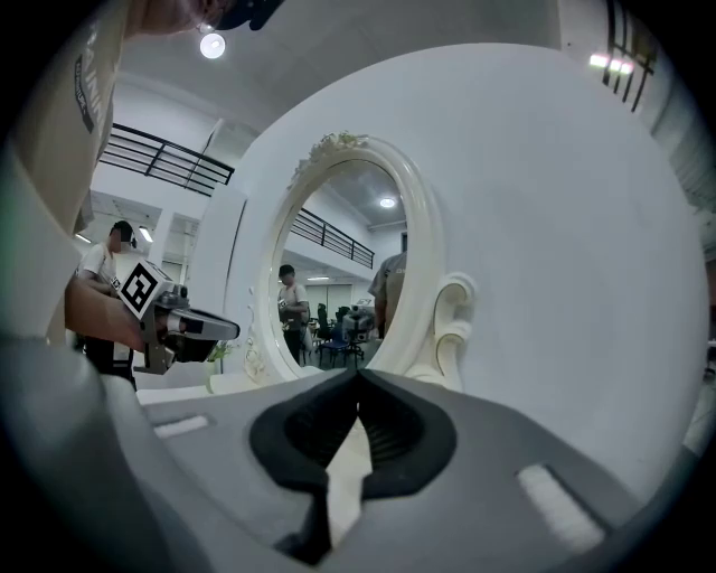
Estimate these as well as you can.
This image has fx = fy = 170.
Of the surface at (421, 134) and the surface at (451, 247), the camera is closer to the surface at (451, 247).
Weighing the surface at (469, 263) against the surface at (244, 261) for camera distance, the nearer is the surface at (469, 263).
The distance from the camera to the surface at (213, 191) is 88.7 cm.
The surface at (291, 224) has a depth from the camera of 53.2 cm.
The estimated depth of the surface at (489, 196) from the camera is 20.4 cm.
